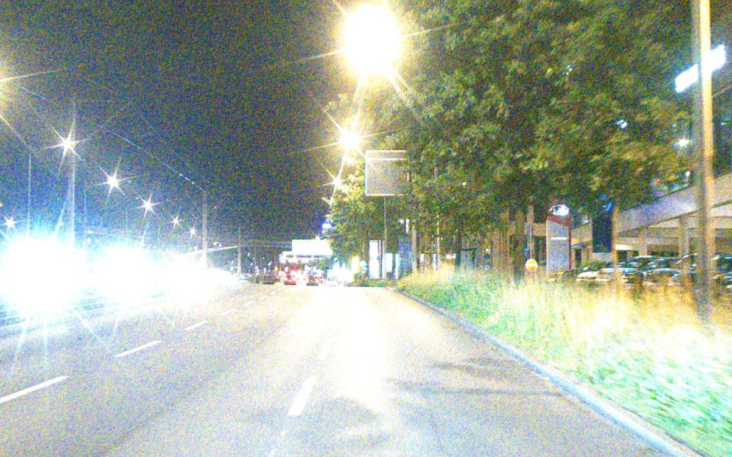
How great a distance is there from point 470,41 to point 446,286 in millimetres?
10816

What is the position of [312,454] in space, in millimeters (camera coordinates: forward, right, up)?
(7786, -425, -1708)

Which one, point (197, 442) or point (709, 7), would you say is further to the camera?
point (709, 7)

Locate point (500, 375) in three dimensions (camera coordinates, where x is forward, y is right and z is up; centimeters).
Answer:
(1349, 186, -194)

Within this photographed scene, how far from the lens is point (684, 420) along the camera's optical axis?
8.31 metres

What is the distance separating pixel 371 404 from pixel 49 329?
12.0 meters

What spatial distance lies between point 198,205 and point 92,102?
4307cm

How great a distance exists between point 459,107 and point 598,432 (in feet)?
50.4

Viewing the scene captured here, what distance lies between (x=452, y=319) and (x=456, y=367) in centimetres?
1260

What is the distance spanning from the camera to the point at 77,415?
31.6 ft

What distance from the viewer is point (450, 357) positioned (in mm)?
16469

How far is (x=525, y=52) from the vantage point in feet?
73.4

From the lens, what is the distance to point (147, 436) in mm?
8590

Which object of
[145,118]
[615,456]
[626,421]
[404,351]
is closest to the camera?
[615,456]

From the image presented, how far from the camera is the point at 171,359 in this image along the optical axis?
15.0m

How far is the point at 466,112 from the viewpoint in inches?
1042

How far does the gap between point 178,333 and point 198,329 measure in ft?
3.84

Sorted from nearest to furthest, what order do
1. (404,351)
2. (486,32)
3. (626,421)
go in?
1. (626,421)
2. (404,351)
3. (486,32)

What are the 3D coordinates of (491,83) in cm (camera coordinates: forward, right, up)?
(2350, 301, 329)

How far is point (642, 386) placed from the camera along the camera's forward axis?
1025 centimetres

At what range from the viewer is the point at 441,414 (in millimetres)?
9929

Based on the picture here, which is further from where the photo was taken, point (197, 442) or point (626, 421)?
point (626, 421)

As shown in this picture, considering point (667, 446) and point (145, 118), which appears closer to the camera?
point (667, 446)
